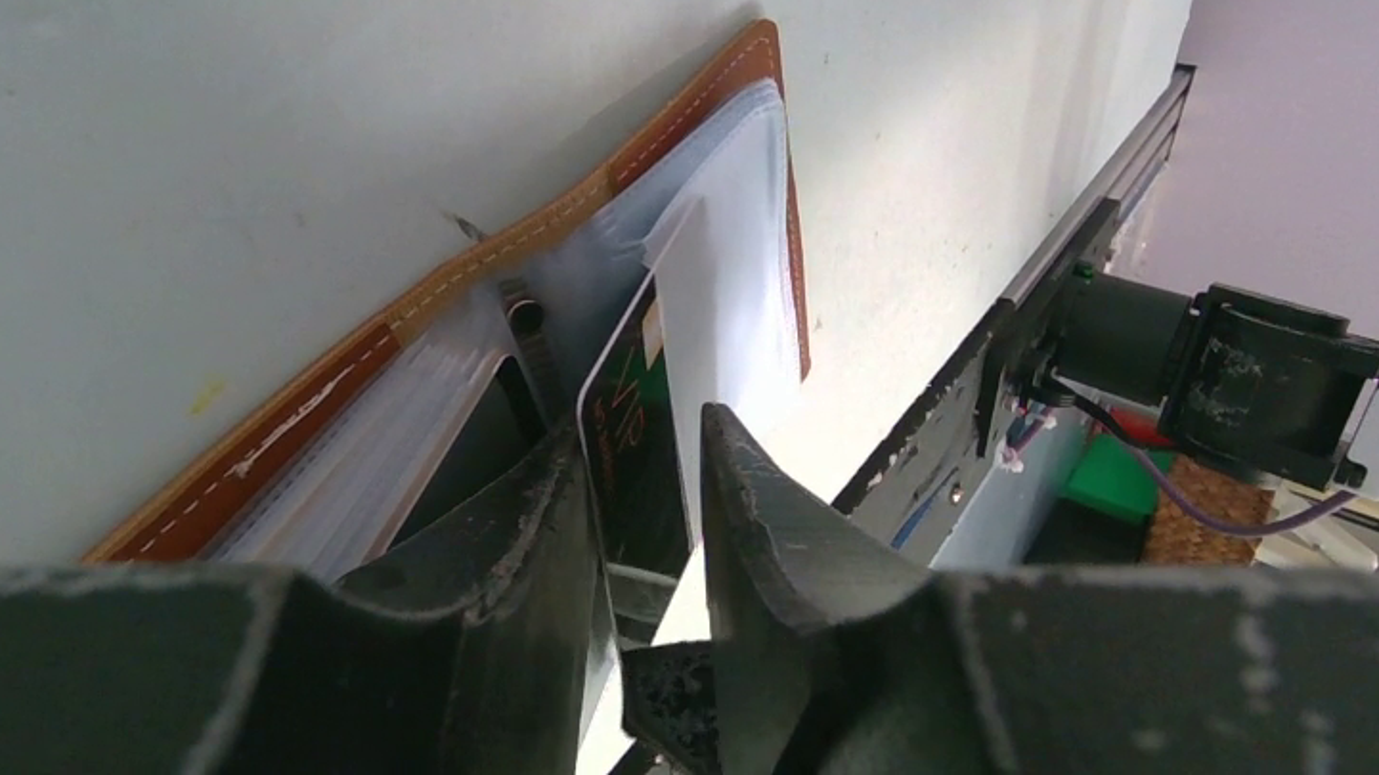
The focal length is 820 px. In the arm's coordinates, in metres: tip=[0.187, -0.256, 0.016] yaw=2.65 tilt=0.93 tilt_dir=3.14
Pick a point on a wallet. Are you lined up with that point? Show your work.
Wallet: pixel (301, 492)
Where the gripper would land if lowered straight down: (643, 417)
Gap right in the image ≈ -0.058 m
Gap up in the image ≈ 0.015 m, after correcting for the viewing angle (in raw pixels, the point is below the landing spot)
Image right, in the arm's axes = (cos(yaw), sin(yaw)) = (cos(2.65), sin(2.65)) = (-0.882, 0.472)
Image up, in the arm's axes = (-sin(yaw), cos(yaw)) = (-0.472, -0.882)
Move = gap right * image right + gap up * image up = -0.058 * (-0.882, 0.472) + 0.015 * (-0.472, -0.882) = (0.044, -0.041) m
New position = tip + move = (0.187, -0.256) + (0.044, -0.041) = (0.231, -0.297) m
Length of the move = sqrt(0.044^2 + (-0.041)^2) = 0.060 m
Lined up (within 0.02 m)? 0.060 >= 0.02, so no
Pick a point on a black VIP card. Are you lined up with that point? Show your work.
Black VIP card: pixel (628, 431)
Where the gripper would land if lowered straight down: (643, 417)
Gap right in the image ≈ -0.009 m
Gap up in the image ≈ 0.003 m
Image right, in the arm's axes = (cos(yaw), sin(yaw)) = (cos(2.65), sin(2.65)) = (-0.882, 0.472)
Image up, in the arm's axes = (-sin(yaw), cos(yaw)) = (-0.472, -0.882)
Move = gap right * image right + gap up * image up = -0.009 * (-0.882, 0.472) + 0.003 * (-0.472, -0.882) = (0.007, -0.007) m
New position = tip + move = (0.187, -0.256) + (0.007, -0.007) = (0.194, -0.263) m
Length of the move = sqrt(0.007^2 + (-0.007)^2) = 0.010 m
Lined up (within 0.02 m)? 0.010 < 0.02, so yes
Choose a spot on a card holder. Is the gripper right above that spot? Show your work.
Card holder: pixel (205, 506)
Where the gripper would land if lowered straight down: (643, 417)
Gap right in the image ≈ -0.069 m
Gap up in the image ≈ 0.019 m, after correcting for the viewing angle (in raw pixels, the point is below the landing spot)
Image right, in the arm's axes = (cos(yaw), sin(yaw)) = (cos(2.65), sin(2.65)) = (-0.882, 0.472)
Image up, in the arm's axes = (-sin(yaw), cos(yaw)) = (-0.472, -0.882)
Move = gap right * image right + gap up * image up = -0.069 * (-0.882, 0.472) + 0.019 * (-0.472, -0.882) = (0.052, -0.049) m
New position = tip + move = (0.187, -0.256) + (0.052, -0.049) = (0.239, -0.305) m
Length of the move = sqrt(0.052^2 + (-0.049)^2) = 0.071 m
Lined up (within 0.02 m)? 0.071 >= 0.02, so no
